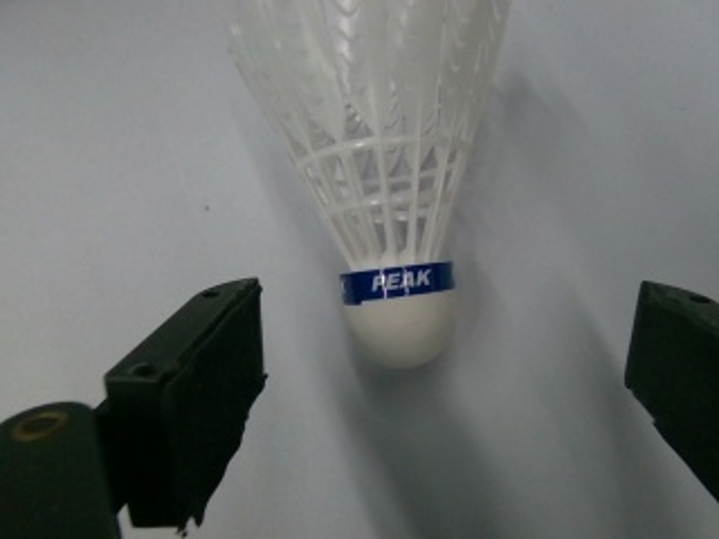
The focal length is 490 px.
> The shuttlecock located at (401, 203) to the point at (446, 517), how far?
7.2 cm
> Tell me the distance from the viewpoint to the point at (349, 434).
11.9 cm
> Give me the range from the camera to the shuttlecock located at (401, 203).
9.9 cm
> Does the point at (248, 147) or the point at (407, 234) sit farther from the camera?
the point at (248, 147)
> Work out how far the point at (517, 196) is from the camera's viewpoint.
12.7 cm
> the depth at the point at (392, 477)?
11.5 cm
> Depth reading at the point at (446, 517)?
11.0 cm
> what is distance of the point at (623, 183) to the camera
12.1 cm
